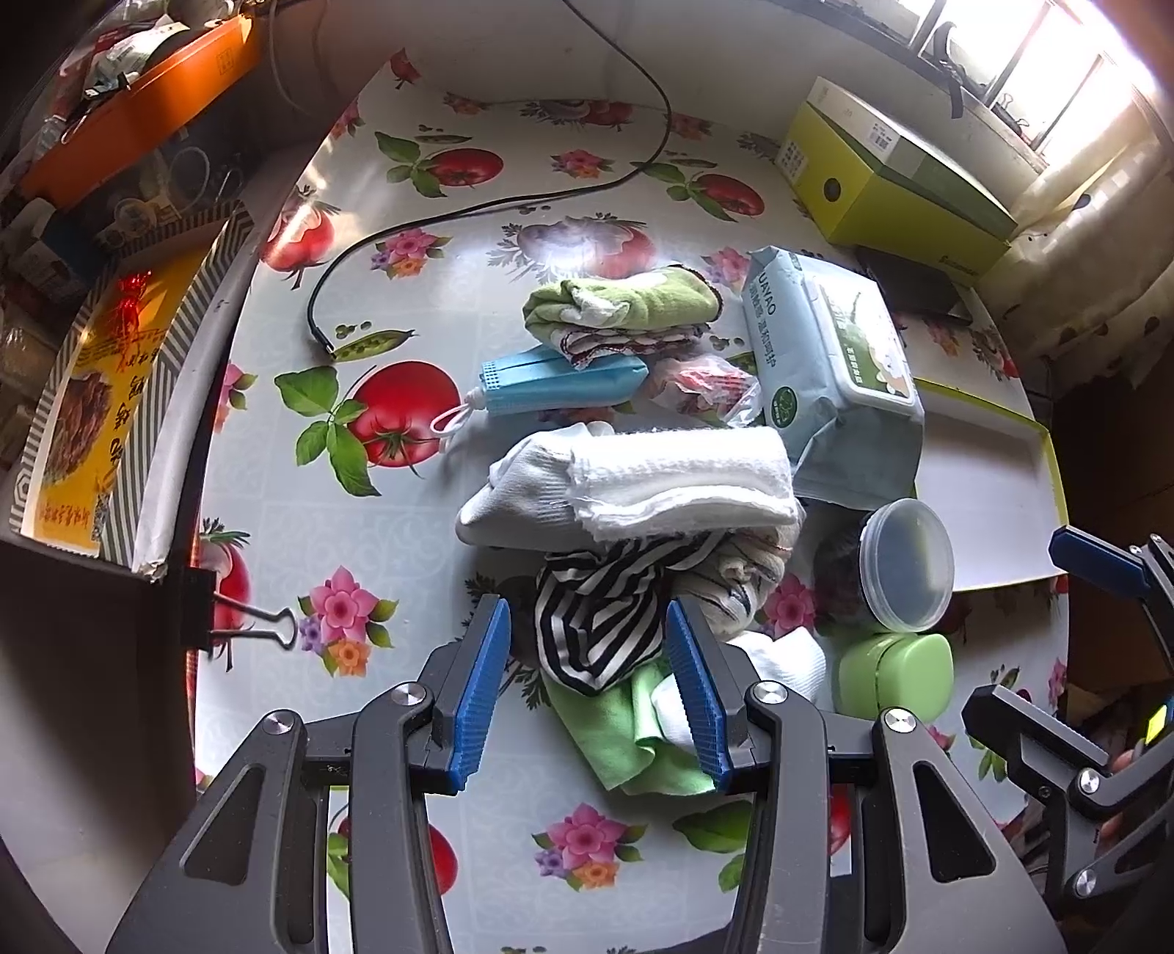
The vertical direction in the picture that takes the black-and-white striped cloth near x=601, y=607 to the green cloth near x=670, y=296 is up.
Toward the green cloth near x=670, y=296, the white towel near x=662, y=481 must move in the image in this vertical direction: up.
